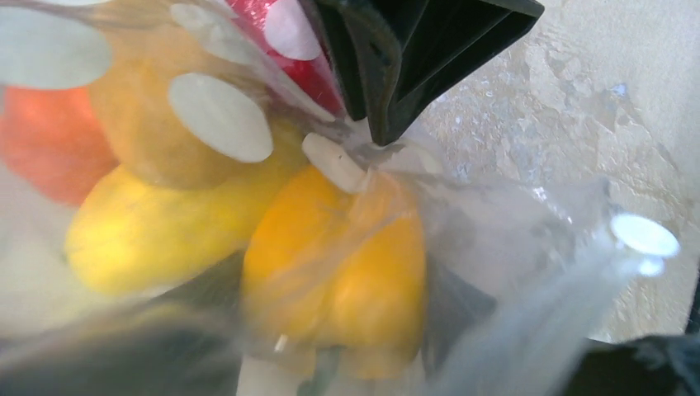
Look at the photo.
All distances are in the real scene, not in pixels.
Input: Length of the straight line joining pixel x=309, y=296 and pixel x=426, y=19?
Output: ~90 mm
Input: What's the straight distance from pixel x=470, y=43 over to pixel x=514, y=300?
Output: ~127 mm
Input: Which is nearest the camera out of pixel x=74, y=319 and pixel x=309, y=296?
Output: pixel x=309, y=296
Input: From the viewpoint of this shot, is pixel x=426, y=19 under 50 mm away? Return a boolean.
Output: false
Input: Pixel x=617, y=221 or pixel x=266, y=18, farther from camera?
Output: pixel x=617, y=221
Input: Quick check: how far is pixel x=617, y=221 from pixel x=74, y=319?
Output: ~302 mm
